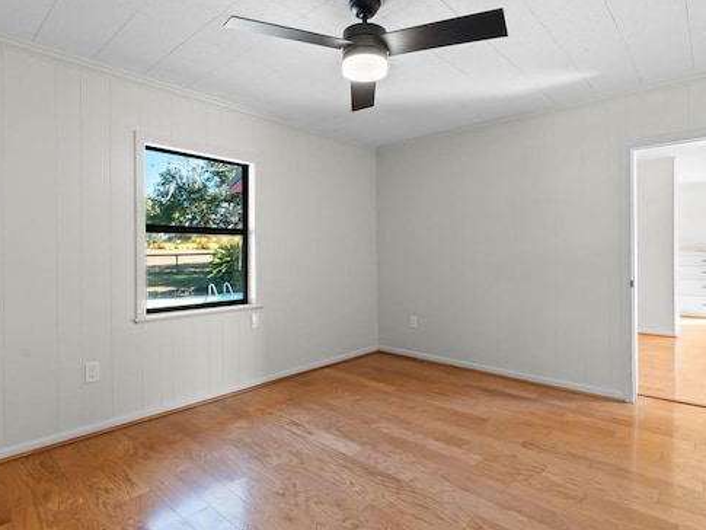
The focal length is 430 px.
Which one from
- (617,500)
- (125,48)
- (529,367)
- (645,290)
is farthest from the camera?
(645,290)

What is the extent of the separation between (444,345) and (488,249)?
43.3 inches

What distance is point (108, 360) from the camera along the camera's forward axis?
2.90 meters

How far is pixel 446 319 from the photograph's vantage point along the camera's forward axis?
447cm

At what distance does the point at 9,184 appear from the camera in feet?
8.17

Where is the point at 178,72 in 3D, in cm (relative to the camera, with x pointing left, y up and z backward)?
(118, 130, -291)

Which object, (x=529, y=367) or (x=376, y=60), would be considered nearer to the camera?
(x=376, y=60)

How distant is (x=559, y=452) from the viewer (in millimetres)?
2523

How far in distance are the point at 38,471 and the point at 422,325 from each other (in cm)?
340

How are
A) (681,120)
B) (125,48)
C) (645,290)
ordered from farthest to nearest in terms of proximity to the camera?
(645,290) > (681,120) > (125,48)

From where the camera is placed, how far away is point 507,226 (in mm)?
3996

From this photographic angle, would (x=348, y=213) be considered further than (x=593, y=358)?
Yes

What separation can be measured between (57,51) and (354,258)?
3.06 meters

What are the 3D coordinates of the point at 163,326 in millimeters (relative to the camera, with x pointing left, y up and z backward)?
(1378, -450, -3167)

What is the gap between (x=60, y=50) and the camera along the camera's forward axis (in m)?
2.58

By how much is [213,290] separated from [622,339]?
3290mm

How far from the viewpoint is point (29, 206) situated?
101 inches

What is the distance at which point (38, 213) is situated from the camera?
102 inches

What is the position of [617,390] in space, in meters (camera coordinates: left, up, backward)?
(-2.07, -0.98, -3.37)

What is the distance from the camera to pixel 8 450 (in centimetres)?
249

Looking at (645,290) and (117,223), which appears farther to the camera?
(645,290)

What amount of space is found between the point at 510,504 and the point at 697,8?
8.59ft

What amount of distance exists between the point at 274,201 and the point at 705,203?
776 cm
